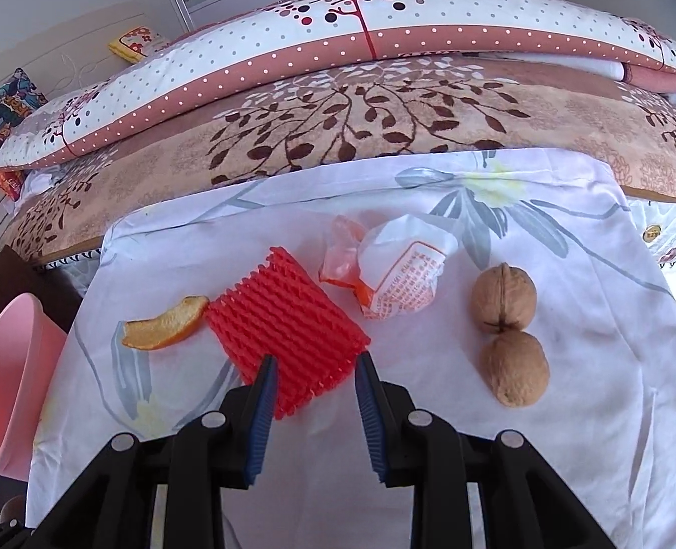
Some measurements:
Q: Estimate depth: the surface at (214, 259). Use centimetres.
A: Approx. 21.4 cm.
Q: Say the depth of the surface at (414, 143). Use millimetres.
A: Approx. 247 mm.
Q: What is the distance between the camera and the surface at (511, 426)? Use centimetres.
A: Approx. 11.4 cm.
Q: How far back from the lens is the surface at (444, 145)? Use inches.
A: Approx. 9.4 in.
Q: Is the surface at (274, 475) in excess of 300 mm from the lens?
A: No.
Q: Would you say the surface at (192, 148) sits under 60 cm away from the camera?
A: Yes.
